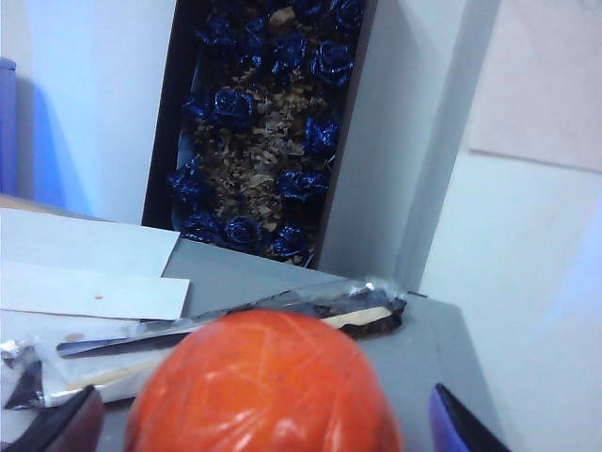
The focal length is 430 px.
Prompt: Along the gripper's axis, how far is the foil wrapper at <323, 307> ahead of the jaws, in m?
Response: approx. 0.130m

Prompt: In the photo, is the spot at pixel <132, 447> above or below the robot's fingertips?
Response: below

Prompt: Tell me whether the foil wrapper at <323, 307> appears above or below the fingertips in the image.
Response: above

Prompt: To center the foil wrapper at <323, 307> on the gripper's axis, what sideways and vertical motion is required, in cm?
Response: 1.6cm to the right / 9.4cm down

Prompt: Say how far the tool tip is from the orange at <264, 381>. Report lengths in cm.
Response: approx. 0.4cm

